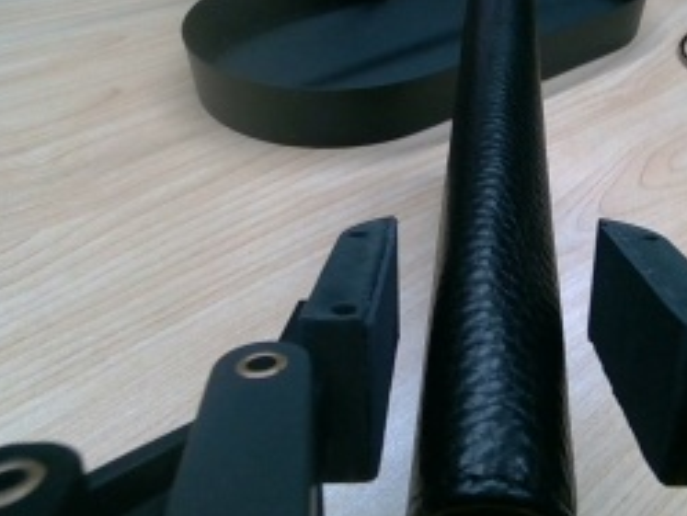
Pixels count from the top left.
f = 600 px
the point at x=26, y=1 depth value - 0.419 m
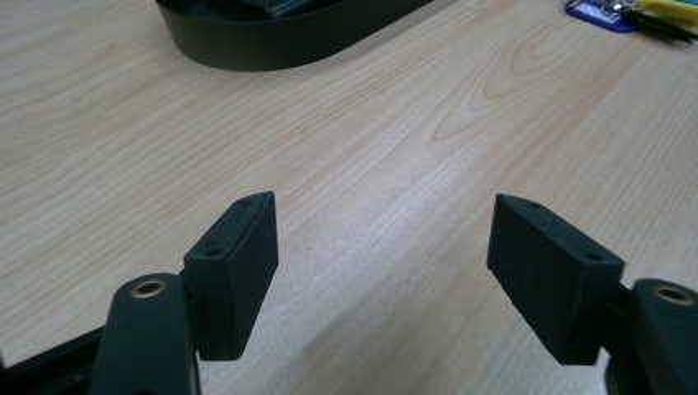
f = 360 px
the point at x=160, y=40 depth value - 0.247 m
